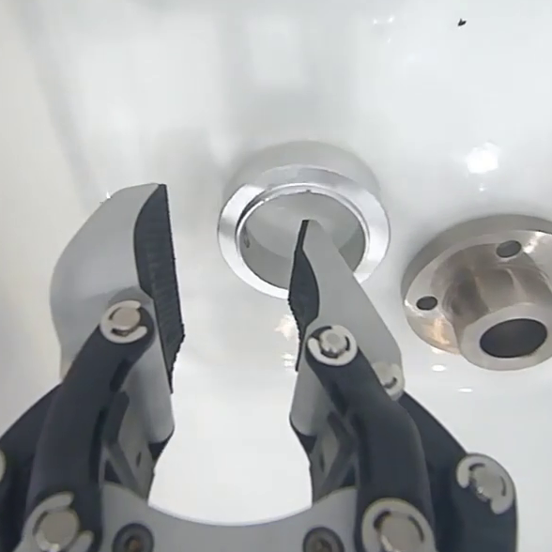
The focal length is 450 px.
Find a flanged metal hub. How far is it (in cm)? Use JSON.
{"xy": [468, 286], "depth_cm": 13.2}
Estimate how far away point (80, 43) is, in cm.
11.8
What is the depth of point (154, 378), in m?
0.085
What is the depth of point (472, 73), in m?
0.110
